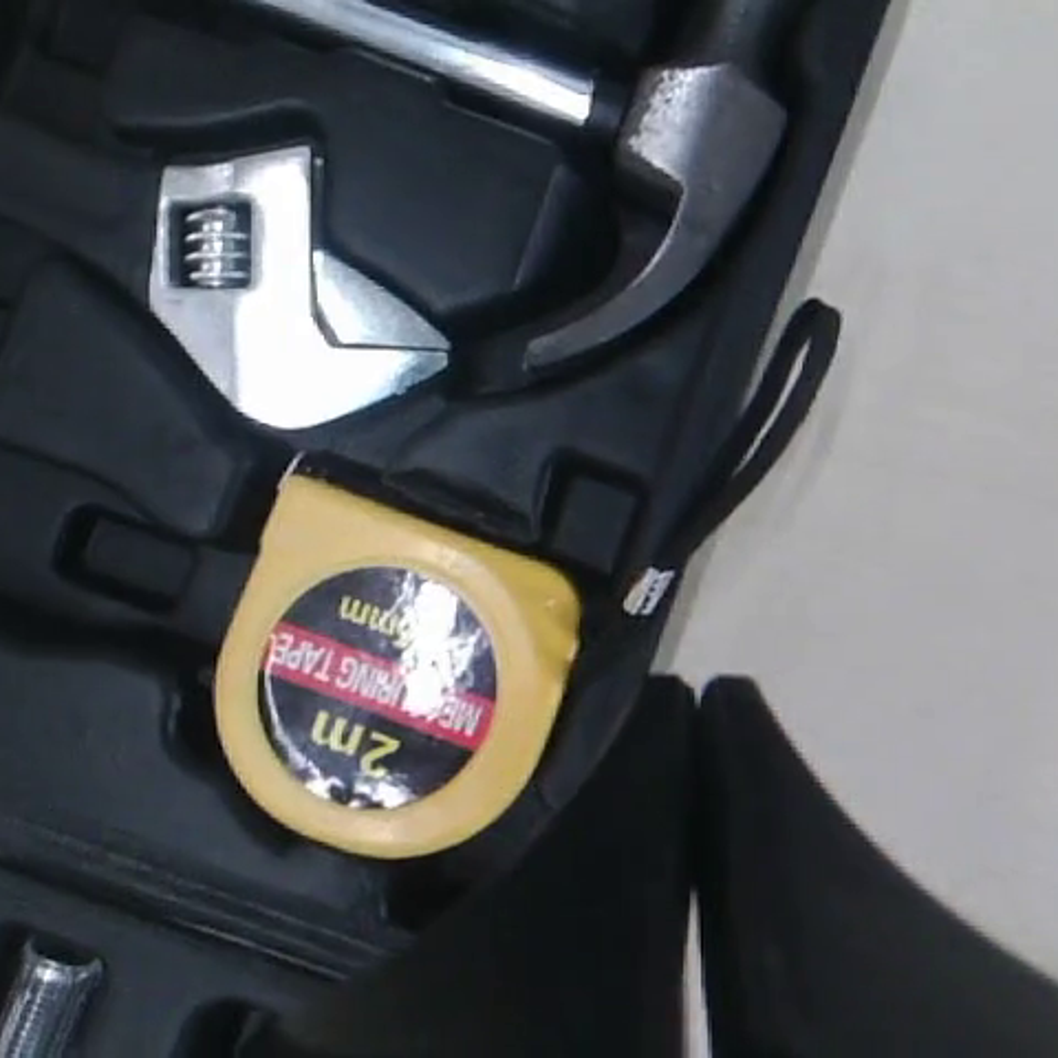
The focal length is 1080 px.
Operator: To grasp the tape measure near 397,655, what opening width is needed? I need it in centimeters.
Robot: around 5.7 cm
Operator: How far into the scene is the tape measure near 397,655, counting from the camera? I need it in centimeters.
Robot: around 18.6 cm
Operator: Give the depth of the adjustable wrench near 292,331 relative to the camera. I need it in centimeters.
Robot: around 19.0 cm
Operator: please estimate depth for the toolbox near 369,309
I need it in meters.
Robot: around 0.192 m
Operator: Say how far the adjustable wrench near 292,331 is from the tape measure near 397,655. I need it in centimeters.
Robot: around 5.9 cm
